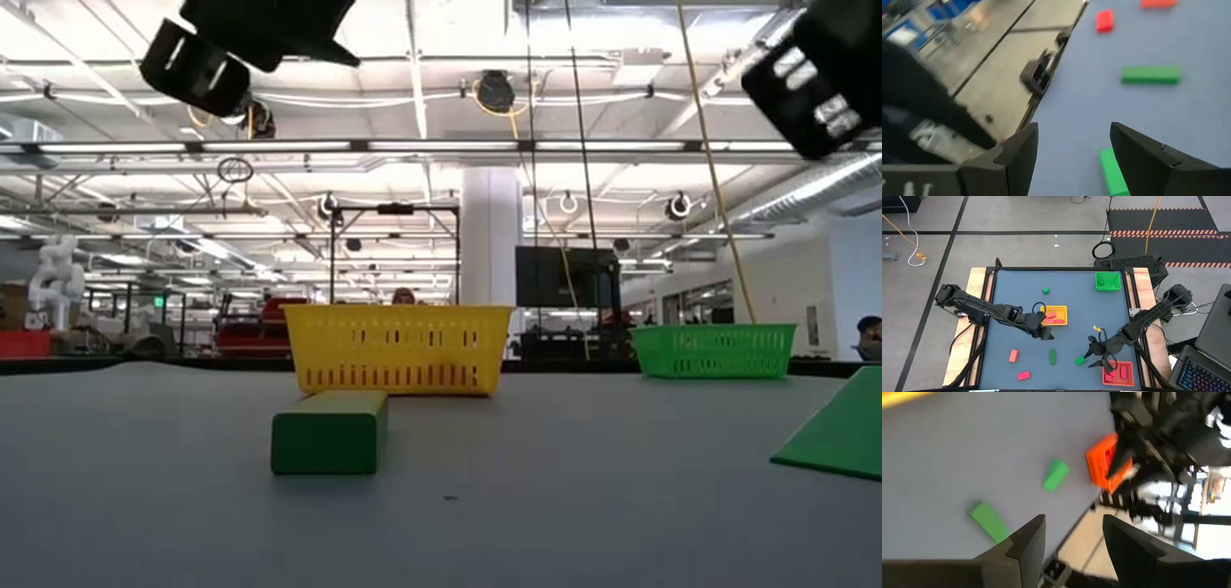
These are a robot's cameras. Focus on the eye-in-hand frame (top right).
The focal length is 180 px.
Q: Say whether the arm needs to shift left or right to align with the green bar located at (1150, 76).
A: Right.
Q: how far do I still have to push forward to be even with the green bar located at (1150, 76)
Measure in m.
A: 0.152 meters.
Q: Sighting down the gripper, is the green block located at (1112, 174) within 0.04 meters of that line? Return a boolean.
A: False
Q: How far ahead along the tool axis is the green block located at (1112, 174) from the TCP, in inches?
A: 2.0 inches.
